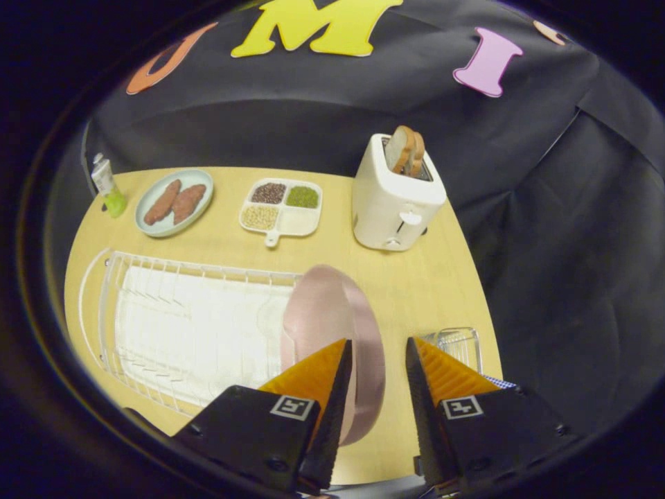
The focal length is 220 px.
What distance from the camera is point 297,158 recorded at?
580 mm

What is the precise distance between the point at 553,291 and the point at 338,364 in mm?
773

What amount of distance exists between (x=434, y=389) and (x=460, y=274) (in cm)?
44.1

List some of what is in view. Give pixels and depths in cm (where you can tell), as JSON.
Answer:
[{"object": "glossy pink round plate", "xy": [332, 319]}, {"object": "white wire dish rack", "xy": [173, 325]}, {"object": "pale wood counter", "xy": [416, 285], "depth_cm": 41.5}]

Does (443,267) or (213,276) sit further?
(443,267)

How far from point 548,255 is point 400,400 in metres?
0.693

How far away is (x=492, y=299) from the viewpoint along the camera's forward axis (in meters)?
0.717

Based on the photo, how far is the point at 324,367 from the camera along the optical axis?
4.31 inches

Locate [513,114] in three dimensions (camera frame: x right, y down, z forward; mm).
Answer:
(491, -481, 362)

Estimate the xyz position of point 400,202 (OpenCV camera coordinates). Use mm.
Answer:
(102, -86, 329)

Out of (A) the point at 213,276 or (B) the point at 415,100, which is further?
(B) the point at 415,100

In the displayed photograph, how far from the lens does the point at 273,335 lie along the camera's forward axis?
12.33 inches

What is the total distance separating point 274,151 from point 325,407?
0.638m

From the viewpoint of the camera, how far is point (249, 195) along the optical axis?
19.22 inches

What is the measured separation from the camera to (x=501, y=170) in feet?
1.854

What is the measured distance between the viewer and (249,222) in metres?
0.438

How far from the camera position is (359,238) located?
17.00 inches

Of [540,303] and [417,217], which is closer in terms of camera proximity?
[417,217]
